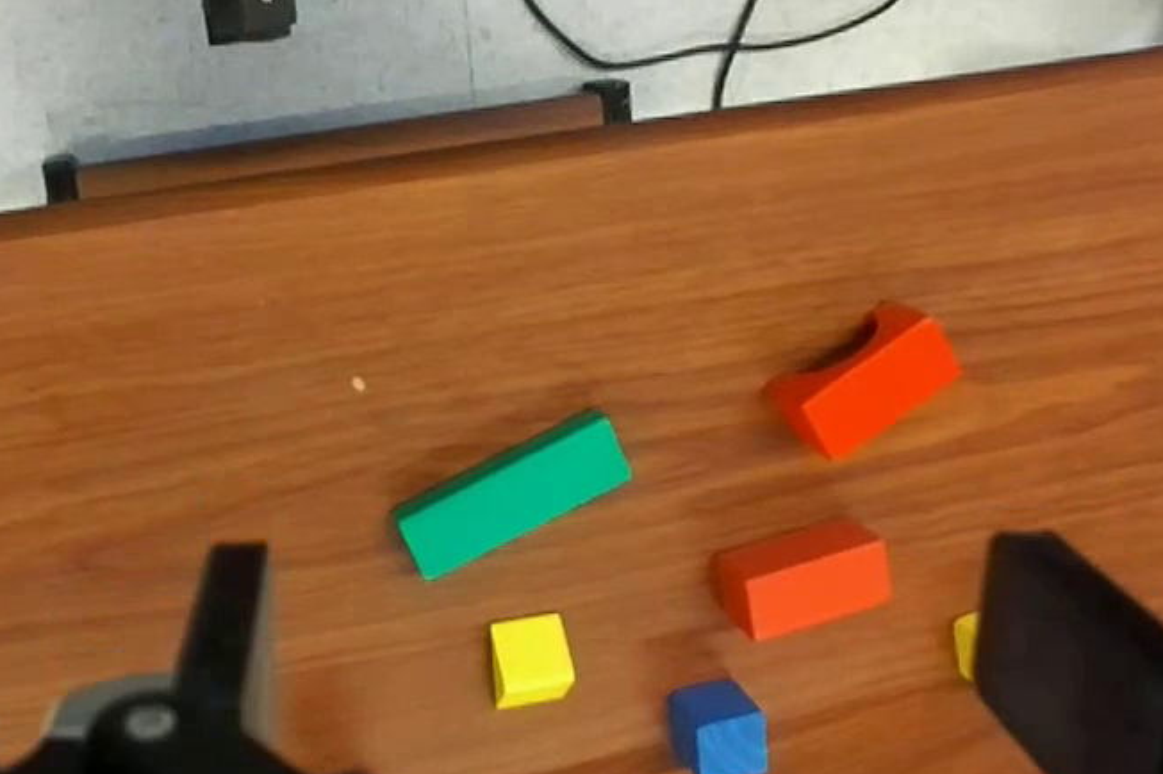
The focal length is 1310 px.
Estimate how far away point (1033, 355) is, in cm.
55.3
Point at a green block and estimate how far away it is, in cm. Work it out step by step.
Pixel: (477, 512)
Edges: (407, 547), (617, 442)
Size in pixels = √((617 − 407)² + (547 − 442)²) = 235 px
Real size ≈ 9.3 cm
Distance from the camera = focal length × real size ÷ size in pixels = 1310 × 9.3 ÷ 235 = 51.8 cm
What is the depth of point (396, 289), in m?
0.494
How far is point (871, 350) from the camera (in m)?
0.515
